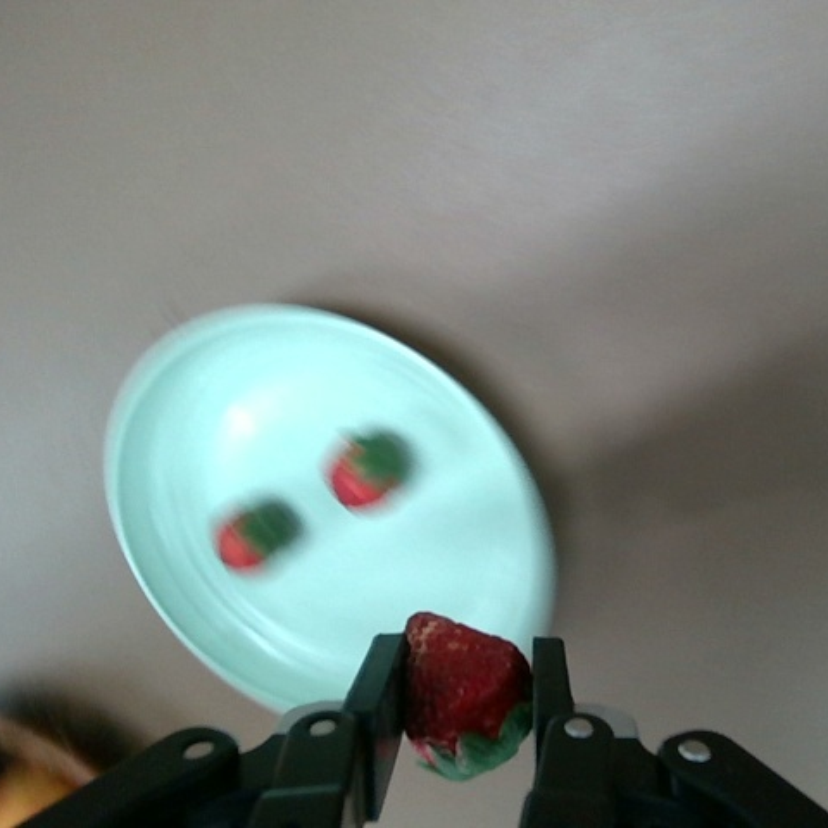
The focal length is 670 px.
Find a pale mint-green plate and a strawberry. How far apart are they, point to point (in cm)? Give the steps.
Pale mint-green plate: at (233, 414), depth ≈ 29.0 cm
Strawberry: at (466, 680), depth ≈ 14.5 cm
Offset across the image ≈ 12.5 cm
Depth offset = 29.0 − 14.5 = 14.5 cm
Distance = √(offset across the image² + depth offset²) = √(12.5² + 14.5²) = 19.1 cm
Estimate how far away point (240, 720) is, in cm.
36.1
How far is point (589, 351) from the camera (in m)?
0.251
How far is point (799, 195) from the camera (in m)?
0.218
